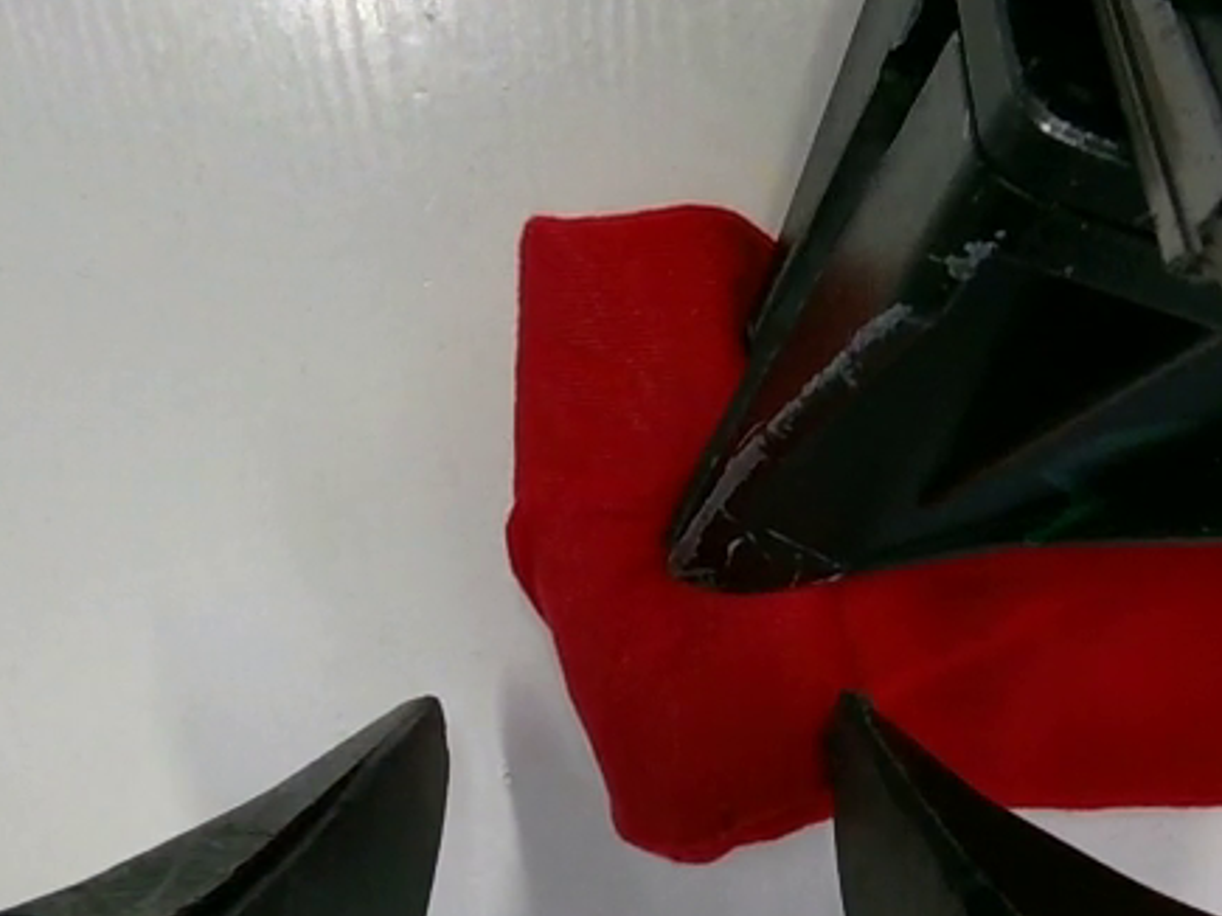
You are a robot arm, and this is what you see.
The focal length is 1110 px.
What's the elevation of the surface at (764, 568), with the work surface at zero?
2.7 cm.

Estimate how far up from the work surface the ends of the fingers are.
2.6 cm.

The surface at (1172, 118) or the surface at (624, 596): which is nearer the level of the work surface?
The surface at (624, 596).

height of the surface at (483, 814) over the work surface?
0.0 cm.

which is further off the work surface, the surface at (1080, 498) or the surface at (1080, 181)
The surface at (1080, 181).

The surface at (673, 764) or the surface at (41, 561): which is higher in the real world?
The surface at (673, 764).

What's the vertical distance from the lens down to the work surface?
16.2 cm.

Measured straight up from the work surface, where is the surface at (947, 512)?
4.0 cm.

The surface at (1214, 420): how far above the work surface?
5.5 cm.

